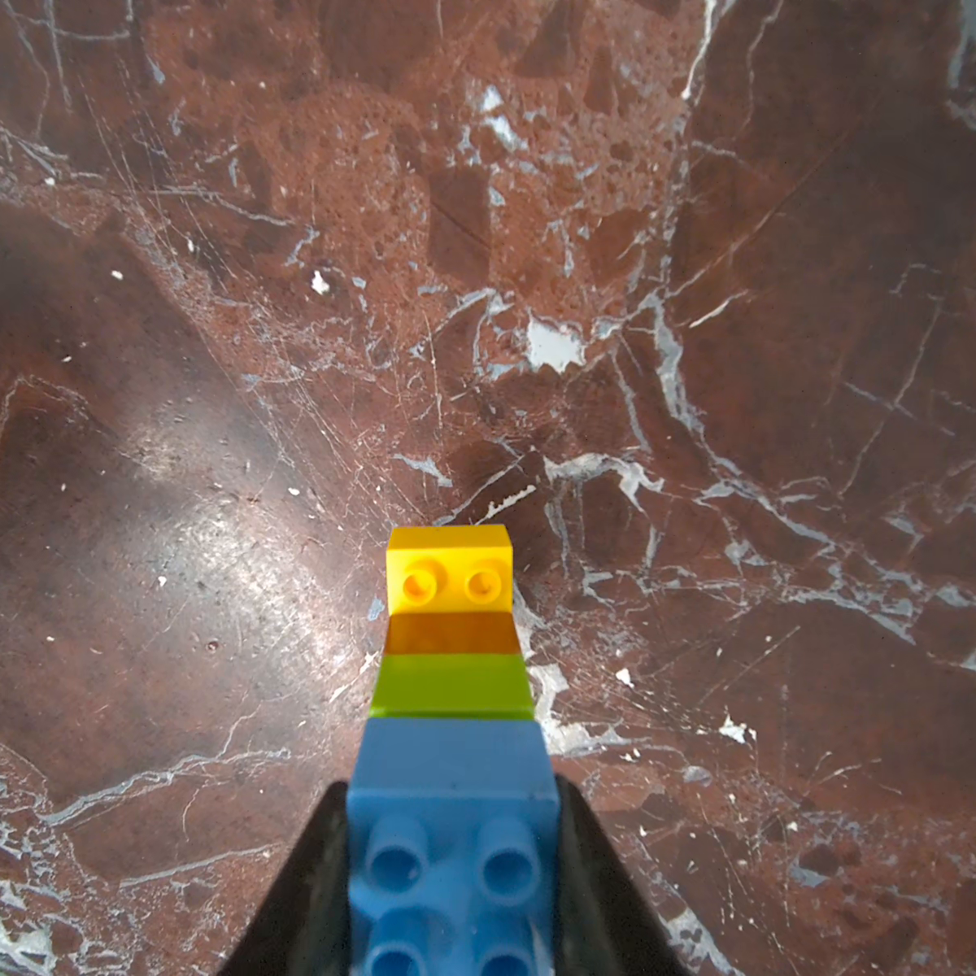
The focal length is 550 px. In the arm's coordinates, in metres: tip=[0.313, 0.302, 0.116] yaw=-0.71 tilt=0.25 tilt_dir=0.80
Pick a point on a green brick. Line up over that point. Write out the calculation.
Green brick: pixel (429, 686)
Spot straight below the gripper: (451, 804)
Gap right in the picture ≈ -0.005 m
Gap up in the picture ≈ 0.009 m
Picture right, in the arm's axes = (cos(yaw), sin(yaw)) = (cos(-0.71), sin(-0.71)) = (0.758, -0.652)
Picture up, in the arm's axes = (-sin(yaw), cos(yaw)) = (0.652, 0.758)
Move = gap right * picture right + gap up * picture up = -0.005 * (0.758, -0.652) + 0.009 * (0.652, 0.758) = (0.002, 0.010) m
Target = tip + move = (0.313, 0.302) + (0.002, 0.010) = (0.315, 0.312) m
Length of the move = sqrt(0.002^2 + 0.010^2) = 0.010 m
Lined up before the move (within 0.02 m)? 0.010 < 0.02, so yes
